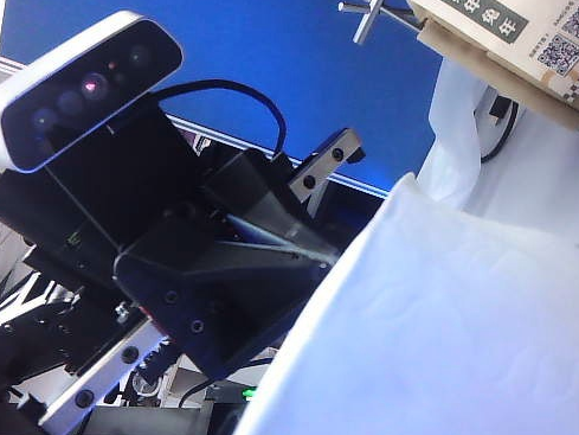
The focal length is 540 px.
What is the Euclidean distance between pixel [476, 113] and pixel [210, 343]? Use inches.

14.2

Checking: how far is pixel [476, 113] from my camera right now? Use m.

0.471

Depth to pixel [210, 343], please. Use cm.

19.9

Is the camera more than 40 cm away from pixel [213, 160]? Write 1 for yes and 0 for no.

0

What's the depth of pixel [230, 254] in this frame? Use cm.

17.0

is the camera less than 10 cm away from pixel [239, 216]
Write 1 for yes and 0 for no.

0

